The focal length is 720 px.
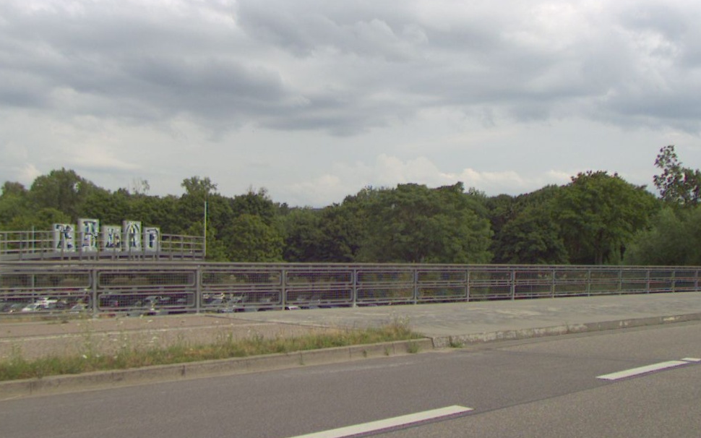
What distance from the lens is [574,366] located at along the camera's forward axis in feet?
34.1

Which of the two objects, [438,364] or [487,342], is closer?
[438,364]

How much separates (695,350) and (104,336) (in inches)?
382

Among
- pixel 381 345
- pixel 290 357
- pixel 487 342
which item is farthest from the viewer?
pixel 487 342

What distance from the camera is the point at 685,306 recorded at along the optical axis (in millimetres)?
20997

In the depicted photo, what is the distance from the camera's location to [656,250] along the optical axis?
68.2m

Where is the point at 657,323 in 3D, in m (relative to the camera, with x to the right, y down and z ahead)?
(7.27, 2.42, 17.66)

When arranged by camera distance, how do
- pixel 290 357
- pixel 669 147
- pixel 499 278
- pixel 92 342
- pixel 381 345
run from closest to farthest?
pixel 92 342, pixel 290 357, pixel 381 345, pixel 499 278, pixel 669 147

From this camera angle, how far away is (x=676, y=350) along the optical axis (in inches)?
487

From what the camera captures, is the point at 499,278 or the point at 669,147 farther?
the point at 669,147

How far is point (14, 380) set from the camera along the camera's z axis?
767 centimetres

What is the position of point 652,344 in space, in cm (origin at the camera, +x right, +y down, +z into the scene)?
(554, 224, 1366)

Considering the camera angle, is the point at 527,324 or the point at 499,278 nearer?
the point at 527,324

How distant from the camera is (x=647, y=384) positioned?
9.08 m

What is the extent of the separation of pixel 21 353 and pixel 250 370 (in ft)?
9.86

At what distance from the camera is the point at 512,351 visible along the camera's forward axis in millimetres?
12109

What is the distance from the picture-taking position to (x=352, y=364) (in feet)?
33.9

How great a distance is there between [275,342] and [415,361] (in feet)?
6.90

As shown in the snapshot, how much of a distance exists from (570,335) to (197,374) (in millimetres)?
8276

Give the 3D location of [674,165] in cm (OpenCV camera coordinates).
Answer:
(3267, -513, 7603)

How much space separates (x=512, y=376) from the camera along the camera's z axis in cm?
957

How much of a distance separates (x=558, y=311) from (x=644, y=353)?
603 cm

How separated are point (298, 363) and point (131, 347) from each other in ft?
8.05
